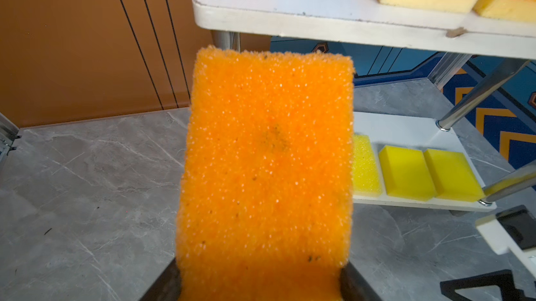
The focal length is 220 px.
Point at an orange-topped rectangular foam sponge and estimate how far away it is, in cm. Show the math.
Position in the image: (262, 242)
Edges: (181, 188), (351, 198)
Size in the image = √((351 - 181)² + (198 - 188)²) = 170 px
Physical size ≈ 6.5 cm
Depth = focal length × physical size / size in the image = 220 × 6.5 / 170 = 8.4 cm
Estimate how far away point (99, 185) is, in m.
0.43
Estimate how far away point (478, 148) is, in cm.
55.2
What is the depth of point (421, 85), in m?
0.68
